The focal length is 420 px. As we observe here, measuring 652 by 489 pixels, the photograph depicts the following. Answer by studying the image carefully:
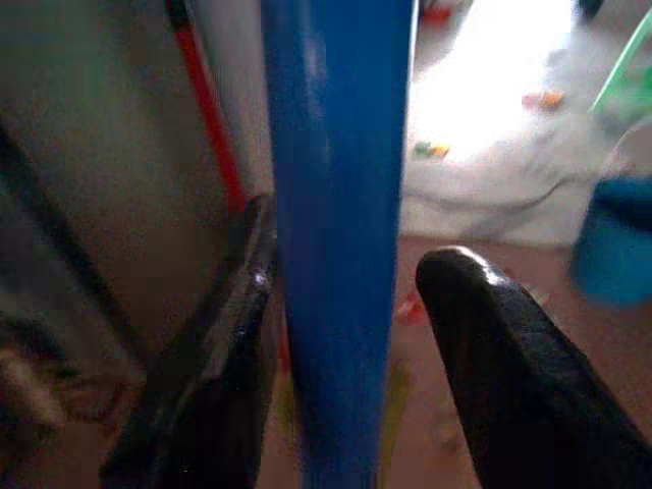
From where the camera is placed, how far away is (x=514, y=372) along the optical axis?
0.06m

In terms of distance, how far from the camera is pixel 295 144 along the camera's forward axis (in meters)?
0.06

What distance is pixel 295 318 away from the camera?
76 mm

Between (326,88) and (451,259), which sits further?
(451,259)

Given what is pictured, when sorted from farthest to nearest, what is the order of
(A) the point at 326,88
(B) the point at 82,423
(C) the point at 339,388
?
(B) the point at 82,423, (C) the point at 339,388, (A) the point at 326,88

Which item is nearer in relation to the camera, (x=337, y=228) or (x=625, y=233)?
(x=337, y=228)

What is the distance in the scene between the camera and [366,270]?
0.229 ft

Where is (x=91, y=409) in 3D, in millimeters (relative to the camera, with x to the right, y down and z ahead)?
(-507, 353, 874)

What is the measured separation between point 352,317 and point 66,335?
912 millimetres

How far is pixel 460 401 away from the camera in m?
0.09

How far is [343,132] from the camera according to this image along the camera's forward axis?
0.200ft

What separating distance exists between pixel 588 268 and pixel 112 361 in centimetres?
113.0

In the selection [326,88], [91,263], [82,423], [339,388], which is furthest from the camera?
[82,423]

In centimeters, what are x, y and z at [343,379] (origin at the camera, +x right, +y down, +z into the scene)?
(0.3, 2.7, 8.1)

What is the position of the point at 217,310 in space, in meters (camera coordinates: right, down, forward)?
(-0.018, 0.011, 0.068)

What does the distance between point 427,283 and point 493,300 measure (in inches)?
1.07

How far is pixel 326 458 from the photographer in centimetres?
9.6

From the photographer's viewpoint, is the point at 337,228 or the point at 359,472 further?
the point at 359,472

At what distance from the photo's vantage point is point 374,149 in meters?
0.06

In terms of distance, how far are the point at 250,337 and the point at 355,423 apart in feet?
0.13

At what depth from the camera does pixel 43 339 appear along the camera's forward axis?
827 mm
